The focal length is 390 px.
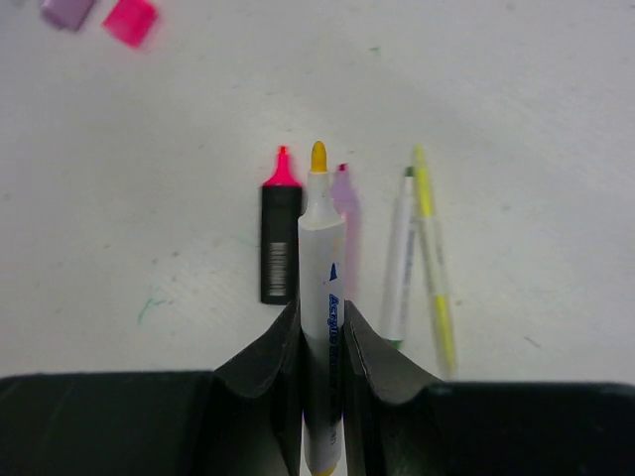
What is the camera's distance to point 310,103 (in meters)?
0.26

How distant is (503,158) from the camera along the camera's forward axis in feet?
0.79

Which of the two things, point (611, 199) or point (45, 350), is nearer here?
point (611, 199)

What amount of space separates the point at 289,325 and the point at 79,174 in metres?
0.24

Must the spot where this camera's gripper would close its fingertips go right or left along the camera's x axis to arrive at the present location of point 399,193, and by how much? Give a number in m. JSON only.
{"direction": "right", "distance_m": 0.048}

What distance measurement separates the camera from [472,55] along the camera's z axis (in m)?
0.25

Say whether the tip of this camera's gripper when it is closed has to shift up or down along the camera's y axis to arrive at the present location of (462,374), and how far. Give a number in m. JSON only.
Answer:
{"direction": "down", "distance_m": 0.060}

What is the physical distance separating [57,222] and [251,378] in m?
0.26

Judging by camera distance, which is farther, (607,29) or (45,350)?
(45,350)

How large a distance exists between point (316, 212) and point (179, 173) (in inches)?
7.38

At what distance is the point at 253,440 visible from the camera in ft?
0.17

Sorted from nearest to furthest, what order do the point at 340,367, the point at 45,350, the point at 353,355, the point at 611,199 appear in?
1. the point at 353,355
2. the point at 340,367
3. the point at 611,199
4. the point at 45,350

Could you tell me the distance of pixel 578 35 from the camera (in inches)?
9.48

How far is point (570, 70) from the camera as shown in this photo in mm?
240

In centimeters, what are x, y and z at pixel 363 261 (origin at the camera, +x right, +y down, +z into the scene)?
(2.4, 1.1, 24.4)

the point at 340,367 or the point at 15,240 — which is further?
the point at 15,240

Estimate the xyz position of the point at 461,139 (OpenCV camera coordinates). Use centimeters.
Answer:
(8.5, -6.6, 24.3)

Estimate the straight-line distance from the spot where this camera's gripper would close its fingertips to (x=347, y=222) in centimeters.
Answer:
9.6

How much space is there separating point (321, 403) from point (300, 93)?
0.20m

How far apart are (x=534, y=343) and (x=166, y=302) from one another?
0.23 meters

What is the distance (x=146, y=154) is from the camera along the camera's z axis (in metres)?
0.27

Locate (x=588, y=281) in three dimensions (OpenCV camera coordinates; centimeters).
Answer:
(15.7, 2.2, 23.0)

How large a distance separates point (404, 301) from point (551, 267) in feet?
0.30

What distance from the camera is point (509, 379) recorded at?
23.0 centimetres

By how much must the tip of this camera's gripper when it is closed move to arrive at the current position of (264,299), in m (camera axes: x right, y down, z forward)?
(-0.036, 0.016, 0.088)

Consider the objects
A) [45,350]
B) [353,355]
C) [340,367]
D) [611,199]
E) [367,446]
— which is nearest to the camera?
[367,446]

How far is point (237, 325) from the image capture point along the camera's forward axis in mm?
250
